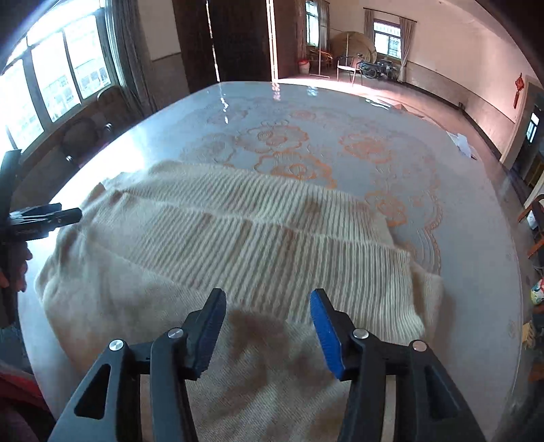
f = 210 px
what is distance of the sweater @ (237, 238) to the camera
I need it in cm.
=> 17.7
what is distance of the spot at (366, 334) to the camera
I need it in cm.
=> 7.1
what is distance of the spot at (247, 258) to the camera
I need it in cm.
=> 16.6
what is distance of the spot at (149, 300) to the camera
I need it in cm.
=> 14.9
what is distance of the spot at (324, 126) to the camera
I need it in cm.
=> 32.6
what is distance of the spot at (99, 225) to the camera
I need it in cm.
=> 20.3
